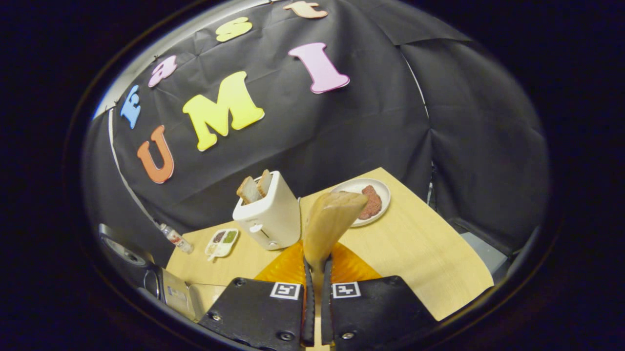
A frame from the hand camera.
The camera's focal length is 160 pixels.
1. What depth does the camera see the spot at pixel (192, 213) at?
(A) 0.65 m
(B) 1.10 m
A
2. If you stretched a string from the spot at pixel (192, 213) straight to the spot at pixel (406, 155), how long would it be?
(A) 10.23 m
(B) 4.97 m
(C) 2.42 m
(D) 1.18 m
D
3. Estimate depth: the spot at pixel (268, 148).
(A) 0.19 m
(B) 1.06 m
(C) 0.60 m
(D) 0.34 m
C
4. If I'm looking through this camera, how far away is the spot at pixel (356, 109)?
(A) 1.15 m
(B) 0.58 m
B
5. So how far is the spot at pixel (323, 260) from the spot at pixel (356, 109)?
(A) 0.64 m
(B) 0.40 m
A
6. need distance the spot at pixel (268, 148) to the spot at pixel (226, 195)
(A) 0.16 m
(B) 0.32 m
(C) 0.65 m
B
